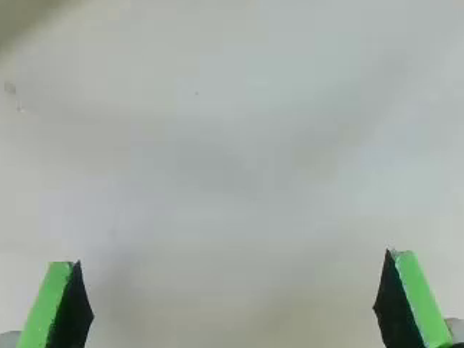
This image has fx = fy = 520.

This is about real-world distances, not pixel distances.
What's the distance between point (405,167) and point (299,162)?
About 49 mm.

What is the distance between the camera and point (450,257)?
I'd estimate 227 mm.

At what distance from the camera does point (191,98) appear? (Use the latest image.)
Depth: 239 mm.

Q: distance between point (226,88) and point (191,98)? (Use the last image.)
That's roughly 17 mm.

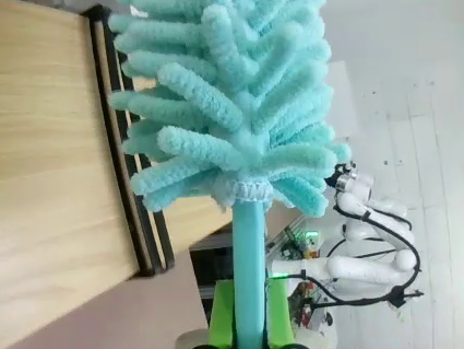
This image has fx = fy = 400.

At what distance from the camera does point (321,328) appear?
It's 2444 mm away.

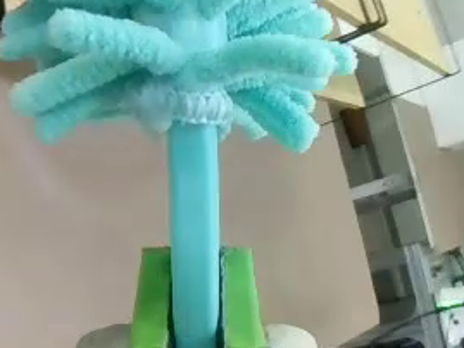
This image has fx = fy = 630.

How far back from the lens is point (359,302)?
Somewhere near 1302 mm.

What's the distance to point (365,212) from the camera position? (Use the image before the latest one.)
Roughly 1787 mm from the viewpoint.

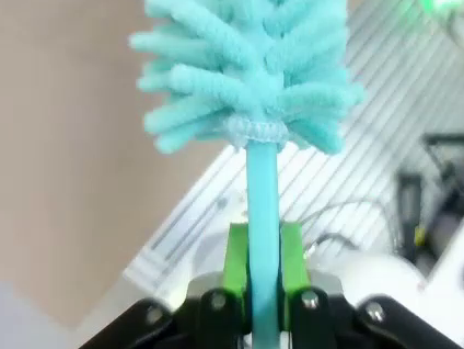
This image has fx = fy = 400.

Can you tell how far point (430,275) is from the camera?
That's 737 mm.

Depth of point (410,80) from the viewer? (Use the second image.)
Roughly 2990 mm.

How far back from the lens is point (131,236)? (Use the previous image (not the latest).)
Its depth is about 802 mm.

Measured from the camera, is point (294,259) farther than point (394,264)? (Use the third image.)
No

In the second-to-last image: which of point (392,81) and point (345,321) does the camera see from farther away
Point (392,81), I'd say.

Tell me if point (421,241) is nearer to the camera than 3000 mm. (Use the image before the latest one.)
Yes

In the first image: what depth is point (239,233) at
Somewhere near 237 mm.

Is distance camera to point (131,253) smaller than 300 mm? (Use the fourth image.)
No

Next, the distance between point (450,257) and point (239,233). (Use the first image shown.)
Looks like 100 mm.

